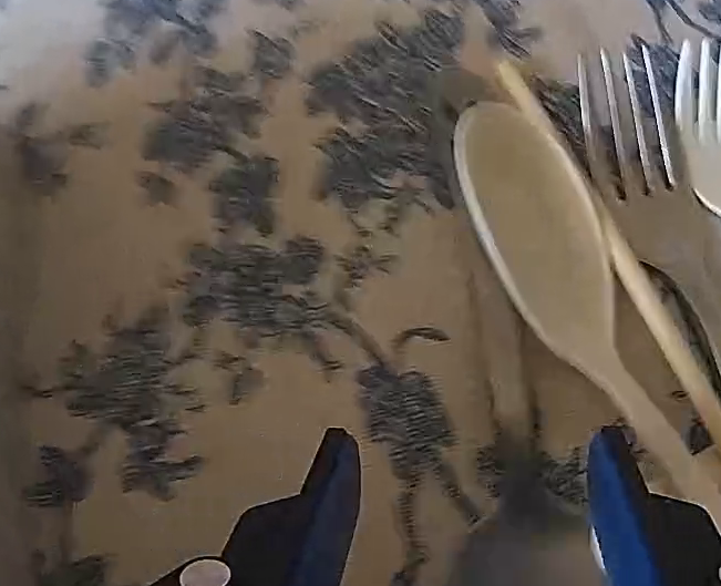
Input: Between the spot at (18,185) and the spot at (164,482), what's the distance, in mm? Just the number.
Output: 91
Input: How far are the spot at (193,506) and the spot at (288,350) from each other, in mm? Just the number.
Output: 41
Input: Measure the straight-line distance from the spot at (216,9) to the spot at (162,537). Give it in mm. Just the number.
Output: 155
